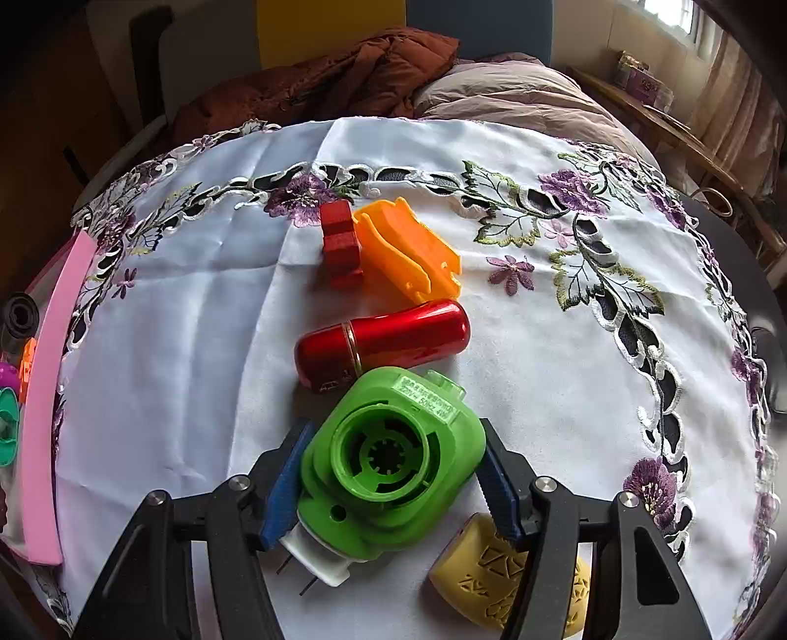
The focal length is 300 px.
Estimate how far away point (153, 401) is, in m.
0.121
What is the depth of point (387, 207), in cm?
14.3
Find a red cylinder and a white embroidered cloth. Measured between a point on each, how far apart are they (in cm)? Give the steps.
Red cylinder: pixel (332, 356), depth ≈ 11.0 cm
White embroidered cloth: pixel (203, 287), depth ≈ 15.2 cm
Offset across the image ≈ 9.7 cm
Depth offset = 15.2 − 11.0 = 4.2 cm
Total distance = √(offset across the image² + depth offset²) = √(9.7² + 4.2²) = 10.6 cm
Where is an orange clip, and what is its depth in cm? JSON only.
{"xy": [400, 245], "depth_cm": 13.3}
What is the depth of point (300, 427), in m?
0.101
